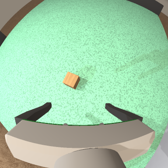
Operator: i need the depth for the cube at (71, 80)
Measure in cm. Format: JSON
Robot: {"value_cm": 22.8}
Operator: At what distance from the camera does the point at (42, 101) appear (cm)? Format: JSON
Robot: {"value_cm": 25.3}
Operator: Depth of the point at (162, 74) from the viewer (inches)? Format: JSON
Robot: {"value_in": 9.9}
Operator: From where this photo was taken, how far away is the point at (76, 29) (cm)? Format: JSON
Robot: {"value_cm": 31.8}
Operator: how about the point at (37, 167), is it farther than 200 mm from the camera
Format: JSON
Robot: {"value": true}
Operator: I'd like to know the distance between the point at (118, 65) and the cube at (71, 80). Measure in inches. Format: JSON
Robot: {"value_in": 6.4}
